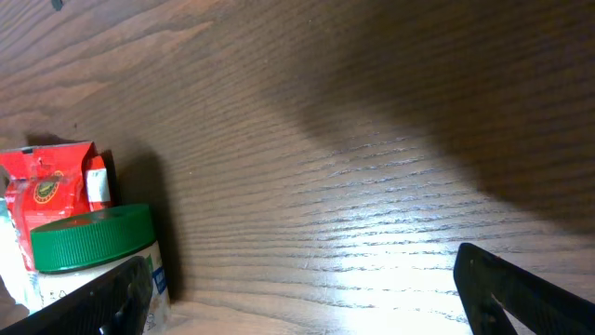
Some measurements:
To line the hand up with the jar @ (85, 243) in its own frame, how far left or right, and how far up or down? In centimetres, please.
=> Left by 11.7 centimetres, down by 3.8 centimetres
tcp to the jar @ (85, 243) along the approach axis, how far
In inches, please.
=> 2.4 inches
